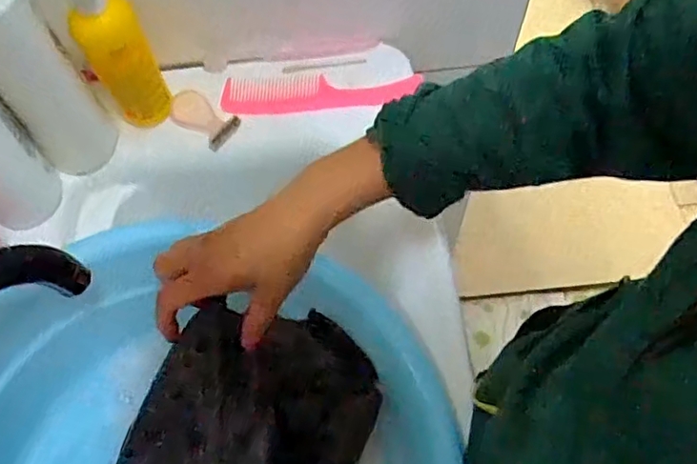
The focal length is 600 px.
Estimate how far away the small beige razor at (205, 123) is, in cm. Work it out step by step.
Opposite edges: (173, 96), (233, 135)
True size across the line of sight ≈ 7.5 cm
Size in pixels = √((233 - 173)² + (135 - 96)²) = 72 px
Depth = focal length × true size / size in pixels = 600 × 7.5 / 72 = 62.5 cm
